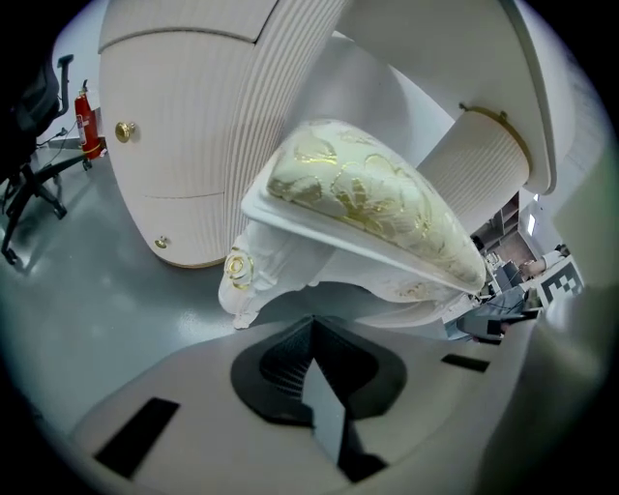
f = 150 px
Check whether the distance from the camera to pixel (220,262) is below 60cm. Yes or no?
yes
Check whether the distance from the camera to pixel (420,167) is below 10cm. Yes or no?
no
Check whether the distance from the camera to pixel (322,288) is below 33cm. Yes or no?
no
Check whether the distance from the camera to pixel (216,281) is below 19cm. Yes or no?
no
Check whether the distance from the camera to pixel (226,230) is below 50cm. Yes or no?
yes
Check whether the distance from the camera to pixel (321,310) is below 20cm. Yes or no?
no
